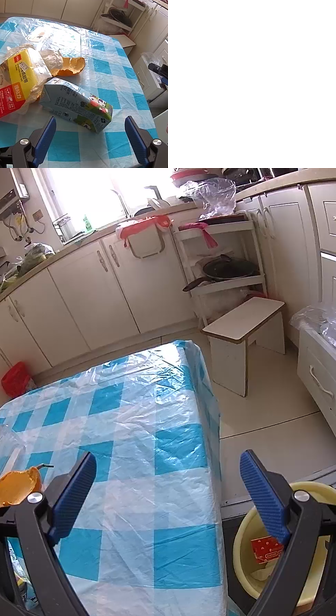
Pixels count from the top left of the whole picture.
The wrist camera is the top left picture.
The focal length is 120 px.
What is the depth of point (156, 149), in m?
0.07
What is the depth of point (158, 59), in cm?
79.9
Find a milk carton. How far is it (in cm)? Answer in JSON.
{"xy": [77, 105], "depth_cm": 19.7}
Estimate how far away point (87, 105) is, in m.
0.19
